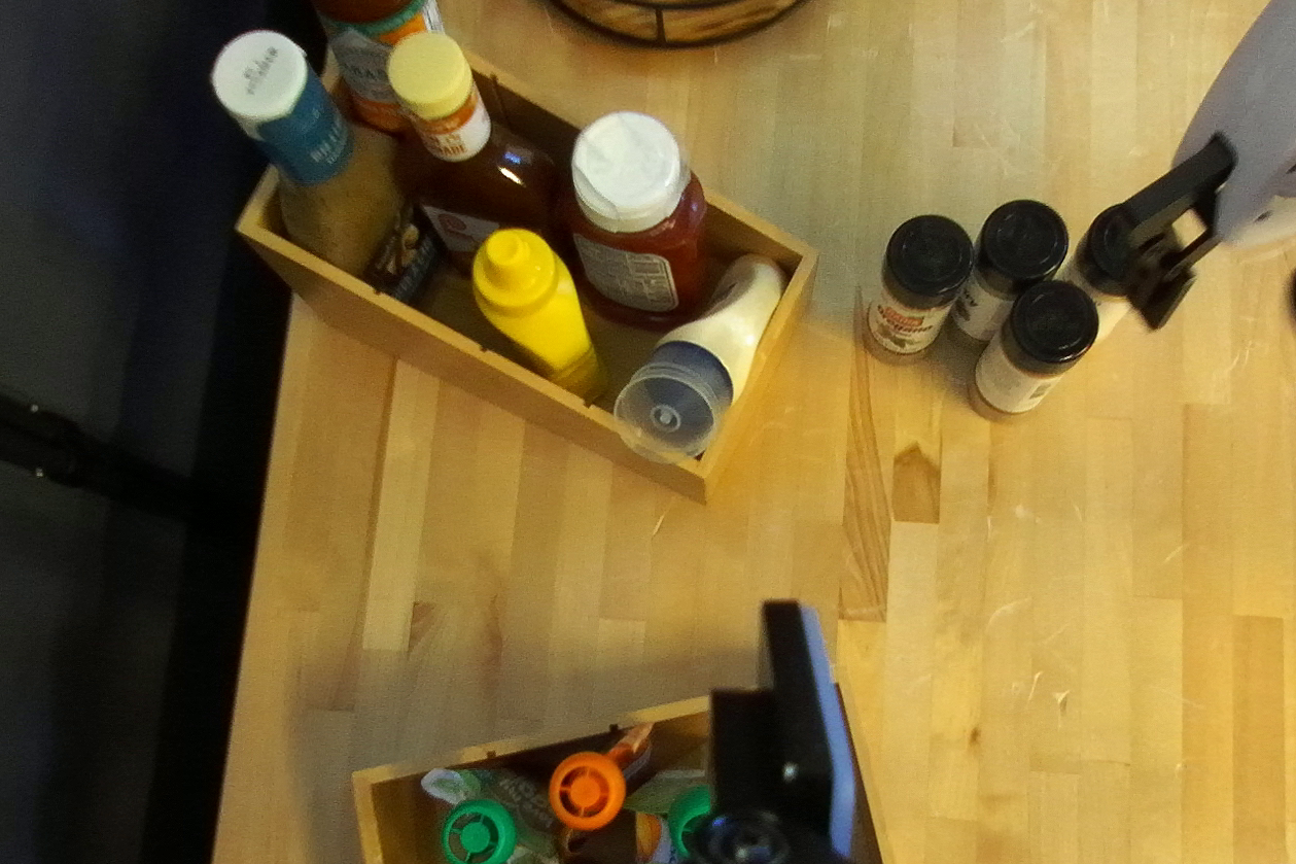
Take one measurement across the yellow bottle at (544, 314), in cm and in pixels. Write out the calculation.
Actual span ≈ 3.9 cm
Edge pixels: (513, 340), (574, 290)
Apparent span = √((574 − 513)² + (340 − 290)²) = 79 px
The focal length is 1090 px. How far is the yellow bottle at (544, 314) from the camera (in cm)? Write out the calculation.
Depth = focal length × actual span / apparent span = 1090 × 3.9 / 79 = 53.8 cm
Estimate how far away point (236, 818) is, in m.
0.635
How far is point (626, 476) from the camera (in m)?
0.654
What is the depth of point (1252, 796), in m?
0.604
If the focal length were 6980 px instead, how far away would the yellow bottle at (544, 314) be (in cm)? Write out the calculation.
Depth = focal length × actual span / apparent span = 6980 × 3.9 / 79 = 344.6 cm
